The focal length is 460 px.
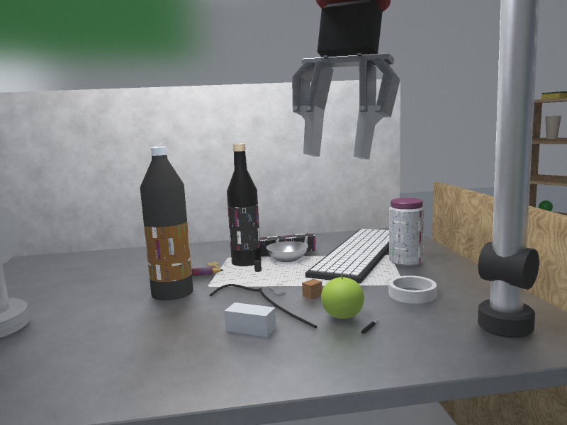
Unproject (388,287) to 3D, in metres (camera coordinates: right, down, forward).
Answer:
(0.218, 0.158, 0.968)

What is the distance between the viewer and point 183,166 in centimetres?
145.8

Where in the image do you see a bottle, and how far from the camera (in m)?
(243, 212), 1.129 m

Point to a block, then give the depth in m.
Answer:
(312,288), 0.923 m

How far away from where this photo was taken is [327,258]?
1.129m

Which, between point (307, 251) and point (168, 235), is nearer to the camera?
point (168, 235)

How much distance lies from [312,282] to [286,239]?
0.317 meters

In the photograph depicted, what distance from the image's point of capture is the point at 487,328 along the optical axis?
750 millimetres

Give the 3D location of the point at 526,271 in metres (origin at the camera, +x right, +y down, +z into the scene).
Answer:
(0.372, 0.091, 0.710)

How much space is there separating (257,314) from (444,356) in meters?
0.298

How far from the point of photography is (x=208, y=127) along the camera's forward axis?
1.446 m

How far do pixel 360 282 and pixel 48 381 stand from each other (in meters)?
0.609

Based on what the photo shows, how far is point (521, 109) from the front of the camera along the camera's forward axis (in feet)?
2.211

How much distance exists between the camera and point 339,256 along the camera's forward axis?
3.746ft

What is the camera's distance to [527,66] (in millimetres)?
661

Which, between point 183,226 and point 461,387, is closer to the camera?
point 461,387

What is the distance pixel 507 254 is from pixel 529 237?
1.233 ft

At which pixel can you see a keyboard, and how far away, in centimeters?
(353,256), 113.7 centimeters

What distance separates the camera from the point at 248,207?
113.0 centimetres
